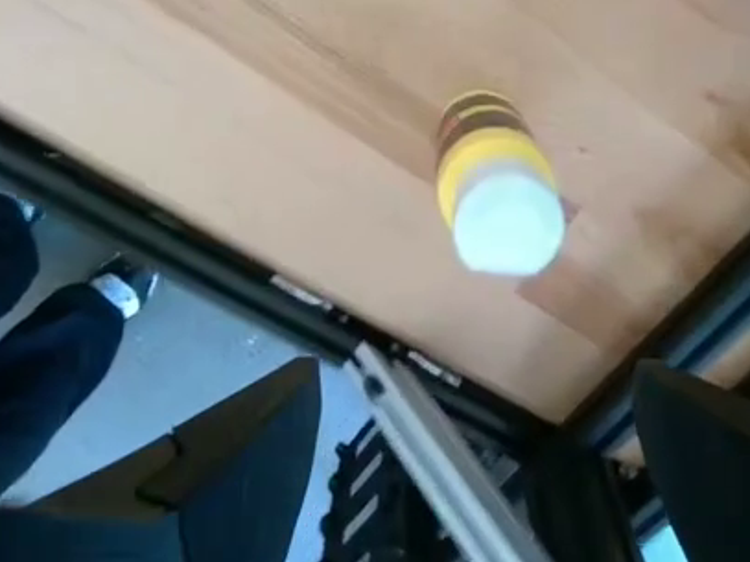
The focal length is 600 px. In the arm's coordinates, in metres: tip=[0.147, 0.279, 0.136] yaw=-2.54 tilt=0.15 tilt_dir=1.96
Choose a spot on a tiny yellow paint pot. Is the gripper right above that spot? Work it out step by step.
Tiny yellow paint pot: pixel (496, 181)
Spot straight below the gripper: (475, 276)
Offset right in the picture ≈ 0.004 m
Offset up in the picture ≈ 0.022 m
Picture right, in the arm's axes = (cos(yaw), sin(yaw)) = (cos(-2.54), sin(-2.54)) = (-0.824, -0.566)
Picture up, in the arm's axes = (-sin(yaw), cos(yaw)) = (0.566, -0.824)
Move = offset right × picture right + offset up × picture up = 0.004 × (-0.824, -0.566) + 0.022 × (0.566, -0.824) = (0.009, -0.020) m
Target = tip + move = (0.147, 0.279) + (0.009, -0.020) = (0.156, 0.259) m
Length of the move = √(0.009² + (-0.020)²) = 0.022 m
Lined up (within 0.02 m)? 0.022 ≥ 0.02, so no
